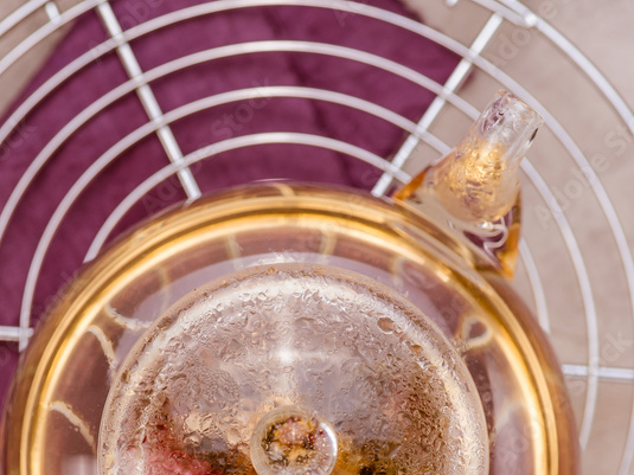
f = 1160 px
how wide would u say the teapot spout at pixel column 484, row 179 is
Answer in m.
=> 0.027
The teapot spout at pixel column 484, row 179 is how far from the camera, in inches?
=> 12.7
